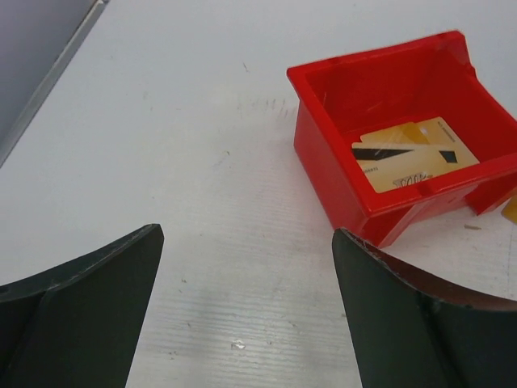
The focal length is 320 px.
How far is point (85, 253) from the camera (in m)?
0.231
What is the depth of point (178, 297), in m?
0.215
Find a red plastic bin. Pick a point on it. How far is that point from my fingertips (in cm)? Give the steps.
Where the fingertips would meet: pixel (246, 234), depth ≈ 14.9 cm
Red plastic bin: pixel (354, 94), depth ≈ 24.7 cm
Forward = object depth - fingertip depth = 24.7 - 14.9 = 9.8 cm
Right of the fingertips ≈ 8.1 cm
Down from the fingertips ≈ -9.7 cm
Straight-line distance = √(forward² + right² + down²) = √(9.8² + 8.1² + (-9.7)²) = 16.0 cm
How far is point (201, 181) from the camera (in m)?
0.262
